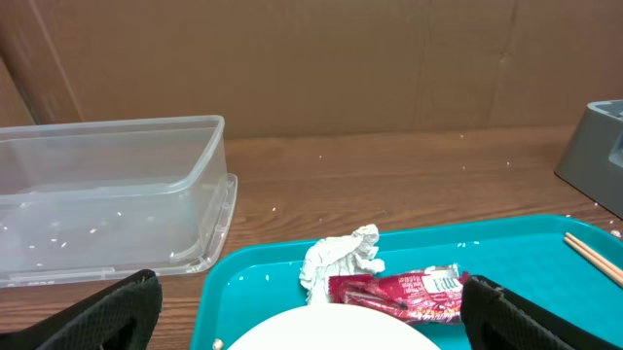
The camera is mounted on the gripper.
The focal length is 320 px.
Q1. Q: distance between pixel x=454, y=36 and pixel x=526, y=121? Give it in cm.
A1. 23.3 cm or so.

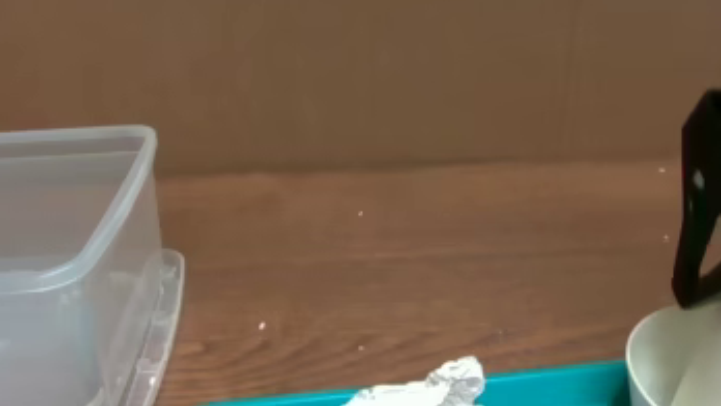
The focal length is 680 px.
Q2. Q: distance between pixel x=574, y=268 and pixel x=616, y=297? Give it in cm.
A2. 3.9 cm or so.

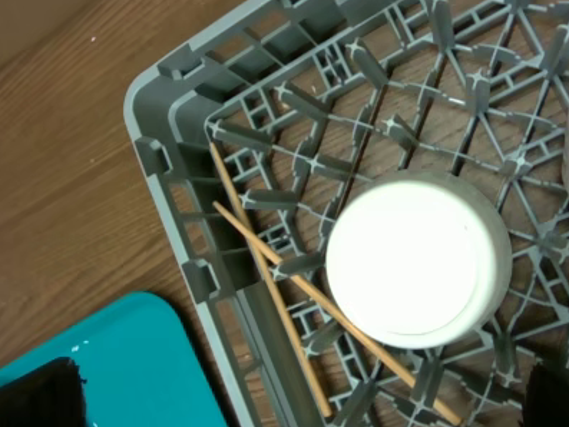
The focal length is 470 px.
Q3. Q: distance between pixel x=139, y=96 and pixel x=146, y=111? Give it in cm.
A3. 1.4 cm or so.

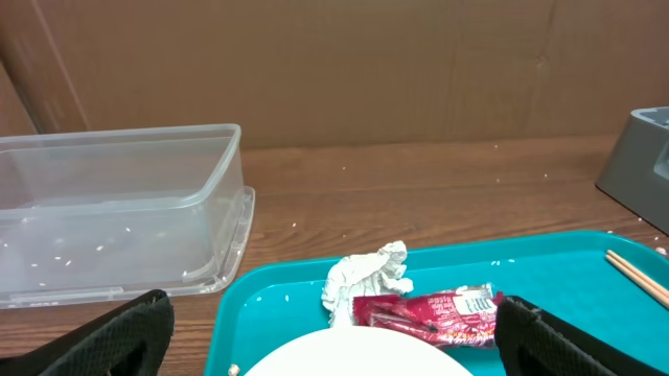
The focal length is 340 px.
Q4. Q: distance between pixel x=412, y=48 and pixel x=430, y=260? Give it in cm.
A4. 35.8 cm or so.

